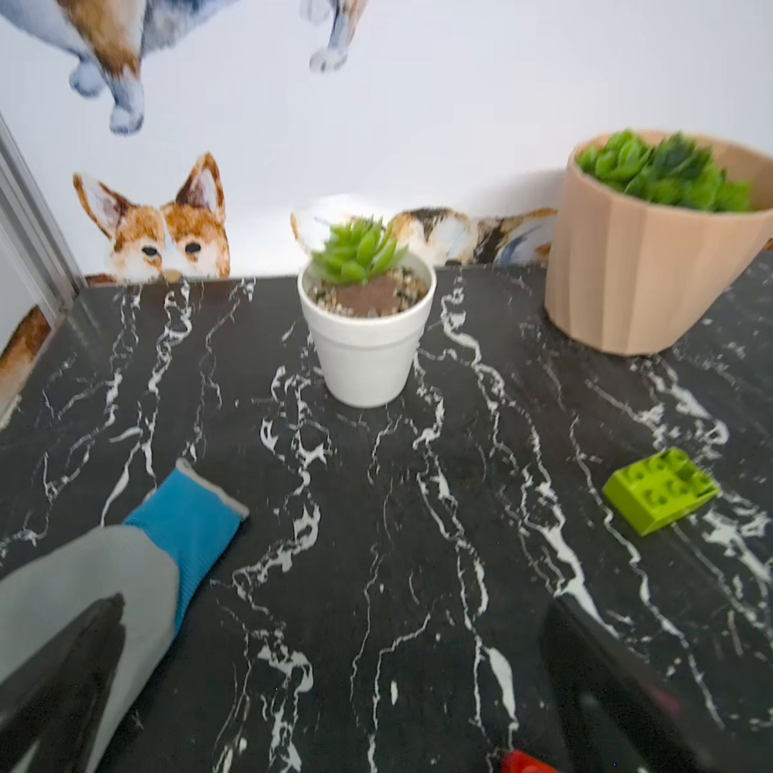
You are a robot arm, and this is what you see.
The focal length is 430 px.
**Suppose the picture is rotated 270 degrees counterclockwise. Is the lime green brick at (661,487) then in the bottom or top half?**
Bottom

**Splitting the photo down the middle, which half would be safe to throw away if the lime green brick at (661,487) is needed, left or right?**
Left

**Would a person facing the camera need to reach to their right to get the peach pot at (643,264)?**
No

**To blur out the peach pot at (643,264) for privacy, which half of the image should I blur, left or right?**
Right

